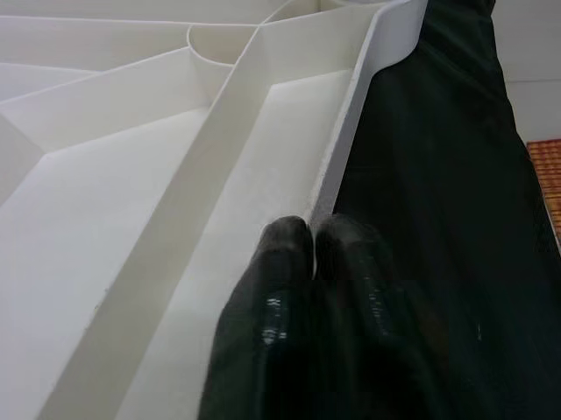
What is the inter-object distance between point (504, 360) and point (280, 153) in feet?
0.395

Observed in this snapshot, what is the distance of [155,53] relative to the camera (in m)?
0.226

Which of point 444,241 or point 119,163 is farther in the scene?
point 119,163

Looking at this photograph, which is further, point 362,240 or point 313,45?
point 313,45

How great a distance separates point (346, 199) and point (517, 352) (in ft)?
0.235

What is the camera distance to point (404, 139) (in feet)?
0.511

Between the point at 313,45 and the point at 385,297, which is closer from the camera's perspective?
the point at 385,297

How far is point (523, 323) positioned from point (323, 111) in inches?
5.00

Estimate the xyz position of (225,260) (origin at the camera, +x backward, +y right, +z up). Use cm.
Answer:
(-14.3, -2.3, -2.2)

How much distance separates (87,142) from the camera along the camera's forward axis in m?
0.220

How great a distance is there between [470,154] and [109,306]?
147mm

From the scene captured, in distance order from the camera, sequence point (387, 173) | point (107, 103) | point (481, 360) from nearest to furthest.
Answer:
point (481, 360) → point (387, 173) → point (107, 103)

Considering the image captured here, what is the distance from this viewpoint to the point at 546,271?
0.110 metres

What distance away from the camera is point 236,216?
15.5 centimetres

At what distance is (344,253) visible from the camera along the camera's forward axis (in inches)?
2.90

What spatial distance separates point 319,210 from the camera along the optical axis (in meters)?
0.116

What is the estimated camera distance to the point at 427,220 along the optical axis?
0.130m

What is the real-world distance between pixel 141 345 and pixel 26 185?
156 mm

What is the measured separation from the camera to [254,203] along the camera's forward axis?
0.157 metres

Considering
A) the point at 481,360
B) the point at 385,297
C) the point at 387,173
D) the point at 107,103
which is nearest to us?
the point at 385,297

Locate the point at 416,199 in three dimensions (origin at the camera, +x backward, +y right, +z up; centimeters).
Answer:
(-13.6, 5.1, 0.3)

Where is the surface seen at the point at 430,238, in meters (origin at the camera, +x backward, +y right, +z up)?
(-0.126, 0.052, -0.011)

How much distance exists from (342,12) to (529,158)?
0.364ft
